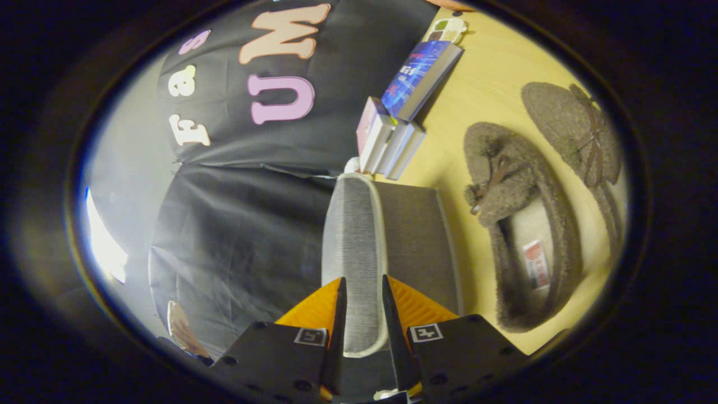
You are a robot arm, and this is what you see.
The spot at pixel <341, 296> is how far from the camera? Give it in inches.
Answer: 4.3 inches
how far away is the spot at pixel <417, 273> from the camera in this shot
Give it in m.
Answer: 0.199 metres
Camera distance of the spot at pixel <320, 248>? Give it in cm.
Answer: 82.8 centimetres
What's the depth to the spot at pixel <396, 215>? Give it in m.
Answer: 0.232 metres
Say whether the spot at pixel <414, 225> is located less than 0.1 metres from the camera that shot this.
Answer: no
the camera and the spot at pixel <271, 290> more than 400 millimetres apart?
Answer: yes
